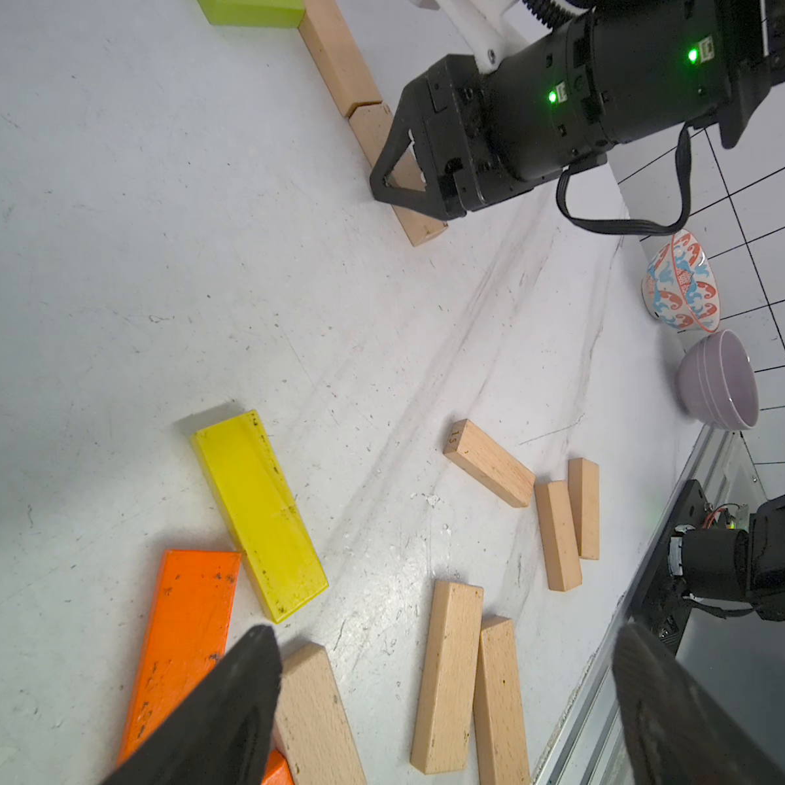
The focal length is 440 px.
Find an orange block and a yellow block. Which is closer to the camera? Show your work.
Orange block: pixel (186, 636), depth: about 17.7 cm
Yellow block: pixel (234, 448), depth: about 20.1 cm
Depths: 17.7 < 20.1
Closer: orange block
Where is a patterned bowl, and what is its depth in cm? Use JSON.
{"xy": [679, 284], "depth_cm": 49.8}
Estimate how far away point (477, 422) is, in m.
0.322
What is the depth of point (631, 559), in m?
0.416
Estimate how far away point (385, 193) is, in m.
0.288
